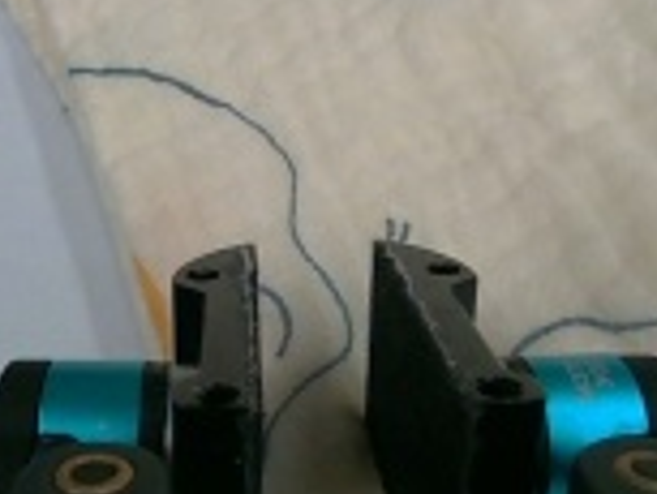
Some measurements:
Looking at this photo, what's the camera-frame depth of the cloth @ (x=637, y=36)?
Roughly 140 mm.
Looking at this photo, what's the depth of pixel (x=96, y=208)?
Roughly 139 mm.
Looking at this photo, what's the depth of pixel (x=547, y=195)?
Roughly 128 mm.
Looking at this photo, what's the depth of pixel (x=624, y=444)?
Roughly 72 mm.
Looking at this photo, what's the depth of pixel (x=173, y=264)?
Roughly 131 mm.
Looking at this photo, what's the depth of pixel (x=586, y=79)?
Roughly 137 mm.
